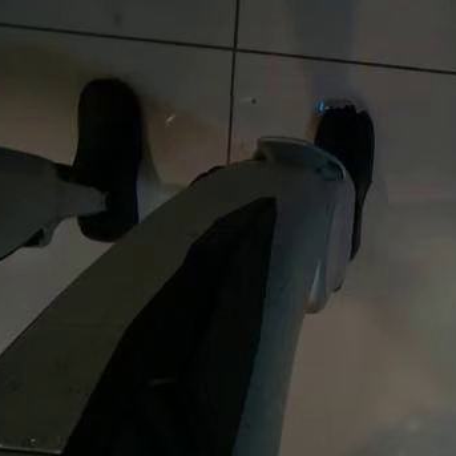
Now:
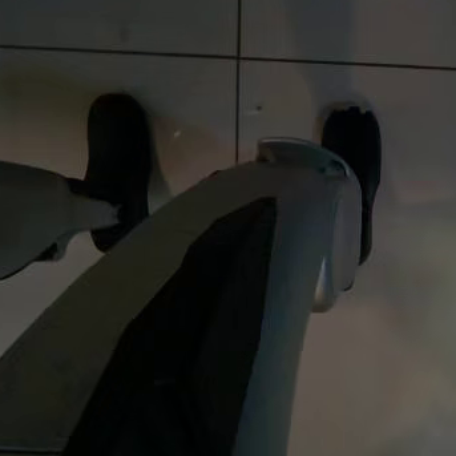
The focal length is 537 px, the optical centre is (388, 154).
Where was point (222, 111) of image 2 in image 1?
[217, 102]
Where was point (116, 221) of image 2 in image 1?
[103, 208]
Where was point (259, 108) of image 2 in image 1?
[254, 101]
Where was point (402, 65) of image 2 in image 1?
[400, 66]
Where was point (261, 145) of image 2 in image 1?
[260, 144]
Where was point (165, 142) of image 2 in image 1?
[157, 131]
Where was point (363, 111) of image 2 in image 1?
[358, 110]
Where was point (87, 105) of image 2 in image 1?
[78, 90]
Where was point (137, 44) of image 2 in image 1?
[133, 30]
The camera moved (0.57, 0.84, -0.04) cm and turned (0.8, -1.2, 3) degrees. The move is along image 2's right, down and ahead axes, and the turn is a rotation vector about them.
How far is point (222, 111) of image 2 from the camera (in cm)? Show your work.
Match in image 1: (217, 102)
Lens distortion: small
Corrected for the turn = (217, 102) rotated by (-0.8, 1.2, -3) degrees = (227, 119)
Shift in y = 119 - 111 = 8 px, too small to triangulate
Estimated depth ≈ 60.8 cm
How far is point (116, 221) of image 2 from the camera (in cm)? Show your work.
Match in image 1: (103, 208)
Lens distortion: small
Corrected for the turn = (103, 208) rotated by (-0.8, 1.2, -3) degrees = (120, 229)
Shift in y = 229 - 221 = 8 px, too small to triangulate
Estimated depth ≈ 58.6 cm
